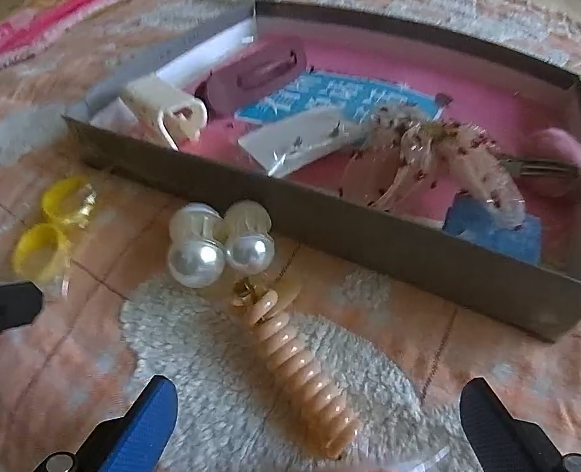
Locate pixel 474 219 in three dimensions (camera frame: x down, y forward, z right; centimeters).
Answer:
(-0.8, 14.8, 7.4)

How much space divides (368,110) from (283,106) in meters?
0.055

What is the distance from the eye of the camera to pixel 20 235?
203 mm

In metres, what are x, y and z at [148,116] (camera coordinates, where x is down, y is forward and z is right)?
(-0.065, 0.198, -0.076)

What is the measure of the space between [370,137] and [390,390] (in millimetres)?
114

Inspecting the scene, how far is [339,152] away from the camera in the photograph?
217 mm

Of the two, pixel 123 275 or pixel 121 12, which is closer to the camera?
pixel 123 275

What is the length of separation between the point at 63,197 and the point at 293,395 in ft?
0.567

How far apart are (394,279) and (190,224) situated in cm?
8.9

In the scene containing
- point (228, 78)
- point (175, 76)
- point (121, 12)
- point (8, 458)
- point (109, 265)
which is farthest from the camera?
point (121, 12)

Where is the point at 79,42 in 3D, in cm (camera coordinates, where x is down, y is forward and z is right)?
(-27.2, 44.0, -29.1)

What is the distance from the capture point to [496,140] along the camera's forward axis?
0.225m

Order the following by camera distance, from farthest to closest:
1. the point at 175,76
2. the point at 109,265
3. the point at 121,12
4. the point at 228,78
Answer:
the point at 121,12 > the point at 175,76 > the point at 228,78 > the point at 109,265

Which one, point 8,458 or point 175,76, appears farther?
point 175,76

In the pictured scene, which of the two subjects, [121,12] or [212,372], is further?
[121,12]

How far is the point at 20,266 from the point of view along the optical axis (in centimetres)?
18.2

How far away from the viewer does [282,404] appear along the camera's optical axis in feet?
0.451

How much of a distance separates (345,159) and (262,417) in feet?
0.460

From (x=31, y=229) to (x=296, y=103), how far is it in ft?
0.614

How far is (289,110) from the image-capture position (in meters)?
0.250

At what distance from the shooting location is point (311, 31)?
327 millimetres

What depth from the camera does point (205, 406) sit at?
0.138m

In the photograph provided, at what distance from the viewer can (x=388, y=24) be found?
0.968 ft
